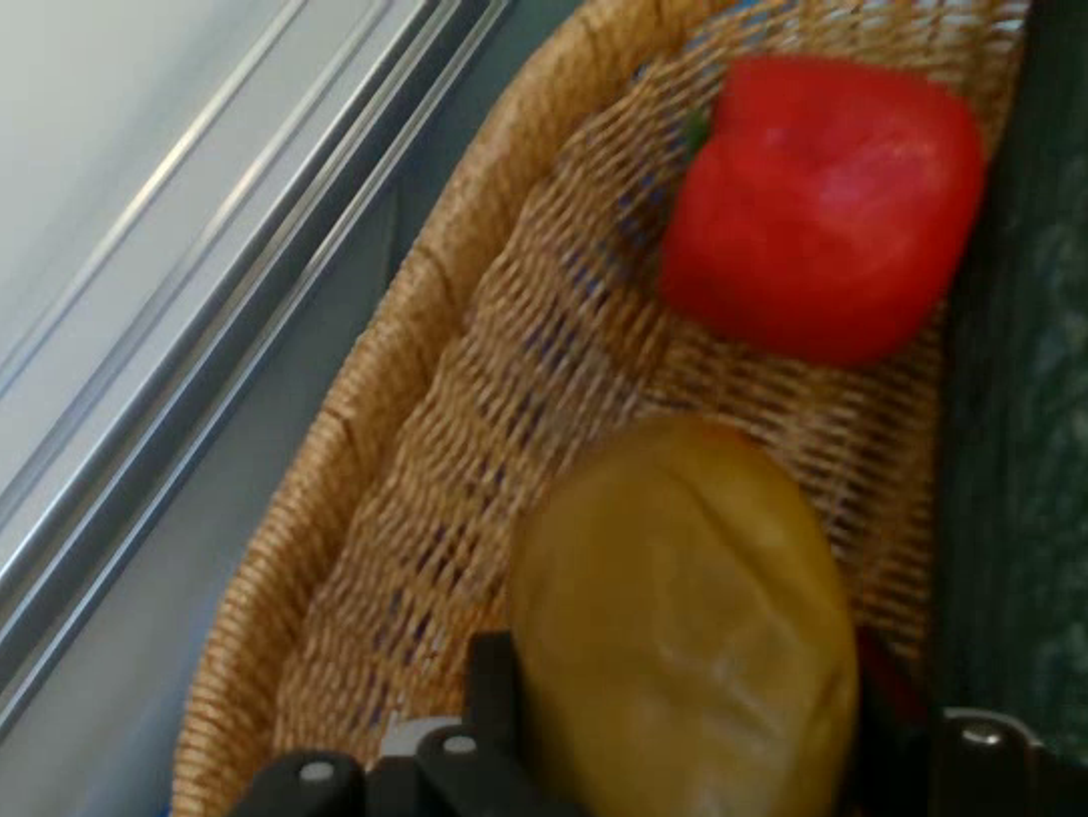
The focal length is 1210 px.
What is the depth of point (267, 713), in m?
0.259
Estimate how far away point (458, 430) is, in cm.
29.7
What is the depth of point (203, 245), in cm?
42.2
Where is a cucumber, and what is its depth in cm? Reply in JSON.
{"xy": [1010, 653], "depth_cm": 22.9}
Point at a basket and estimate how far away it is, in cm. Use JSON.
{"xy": [518, 340], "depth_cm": 30.7}
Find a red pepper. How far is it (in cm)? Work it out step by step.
Pixel: (832, 191)
Edges: (775, 350), (875, 68)
Size in the image = sqrt((875 - 775)^2 + (350 - 68)^2) = 299 px
Actual size ≈ 6.6 cm
Distance from the camera = focal length * actual size / size in the image = 1210 * 6.6 / 299 = 26.7 cm
